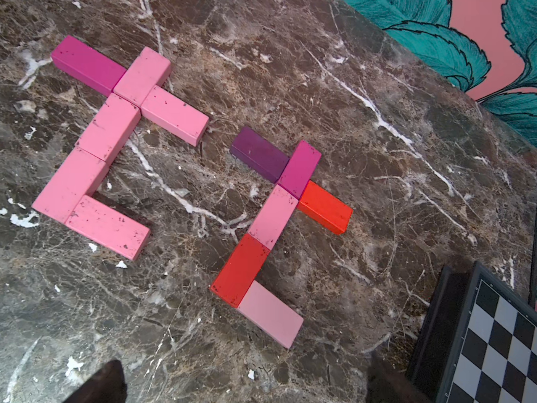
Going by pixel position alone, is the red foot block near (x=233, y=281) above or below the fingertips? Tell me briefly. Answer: In the picture, the red foot block near (x=233, y=281) is above the fingertips.
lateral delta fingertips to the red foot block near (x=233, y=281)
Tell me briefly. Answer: I'd say 1.2 centimetres to the left.
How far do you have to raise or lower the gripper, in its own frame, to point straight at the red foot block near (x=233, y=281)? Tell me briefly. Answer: Move the gripper 6.2 centimetres down.
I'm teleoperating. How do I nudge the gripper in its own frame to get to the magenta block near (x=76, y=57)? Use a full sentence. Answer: Move 16.2 centimetres to the left, 11.2 centimetres up and 21.9 centimetres forward.
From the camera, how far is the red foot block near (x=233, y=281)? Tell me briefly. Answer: That's 23.8 centimetres.
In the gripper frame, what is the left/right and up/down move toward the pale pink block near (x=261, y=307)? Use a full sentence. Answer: It's 1.4 centimetres to the right and 8.2 centimetres down in the gripper's frame.
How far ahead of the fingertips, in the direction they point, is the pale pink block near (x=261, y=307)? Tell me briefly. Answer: Something like 12.0 centimetres.
